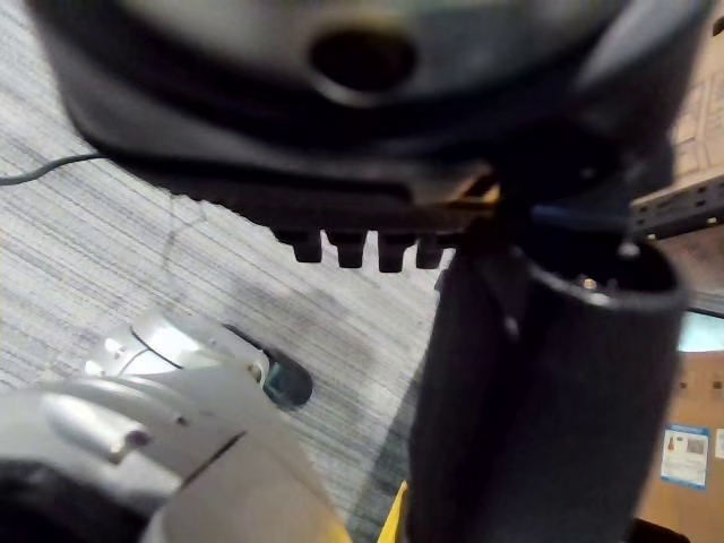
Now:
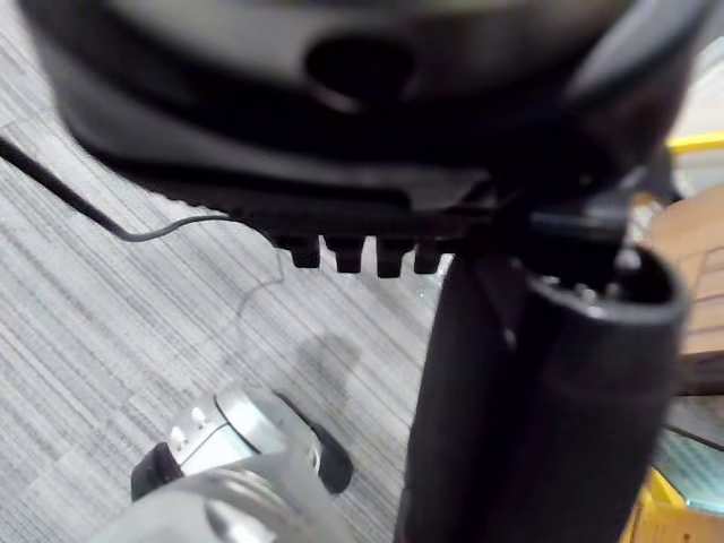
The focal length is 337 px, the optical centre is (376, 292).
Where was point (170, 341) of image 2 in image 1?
[85, 292]
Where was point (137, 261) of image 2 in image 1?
[19, 211]
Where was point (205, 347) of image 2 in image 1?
[129, 293]
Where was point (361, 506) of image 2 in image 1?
[328, 407]
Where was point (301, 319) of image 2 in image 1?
[231, 248]
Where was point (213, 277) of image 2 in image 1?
[116, 217]
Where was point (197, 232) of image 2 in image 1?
[84, 170]
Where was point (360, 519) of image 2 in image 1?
[331, 422]
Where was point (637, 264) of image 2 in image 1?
on the gripper
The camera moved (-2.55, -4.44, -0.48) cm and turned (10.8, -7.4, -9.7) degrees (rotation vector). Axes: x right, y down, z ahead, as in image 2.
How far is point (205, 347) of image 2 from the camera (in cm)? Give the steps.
Same point in image 1: (129, 293)
Lens distortion: small
With the camera's turn undone = (129, 293) rotated by (-10.8, 7.4, 9.7) degrees = (187, 319)
Shift in y = 319 - 347 = -28 px
Pixels from centre = 319 - 292 = 27 px
Depth = (focal length * move down - pixels from centre * move ahead) / shift = (337 * (-4.44) - 27 * (-0.48)) / (-28) = (-1496.28 - (-12.96)) / (-28) = -1483.32 / (-28) = 53.0 cm
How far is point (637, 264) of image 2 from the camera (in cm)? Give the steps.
Same point in image 1: it moves with the camera, so can't triangulate
Estimated depth ~ 4.8 cm
